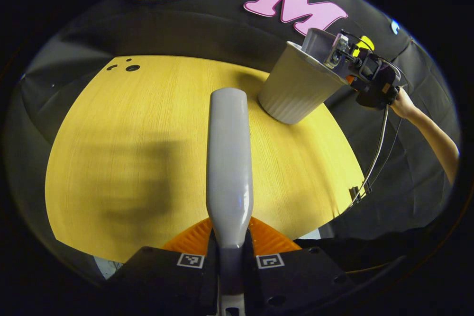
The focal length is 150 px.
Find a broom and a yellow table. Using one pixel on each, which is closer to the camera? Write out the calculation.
Broom: at (228, 155), depth ≈ 11.1 cm
Yellow table: at (142, 140), depth ≈ 28.2 cm
Compare the depths: 11.1 < 28.2
Closer to the camera: broom
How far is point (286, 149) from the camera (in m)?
0.42
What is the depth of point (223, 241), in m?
0.09
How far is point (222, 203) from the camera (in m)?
0.10
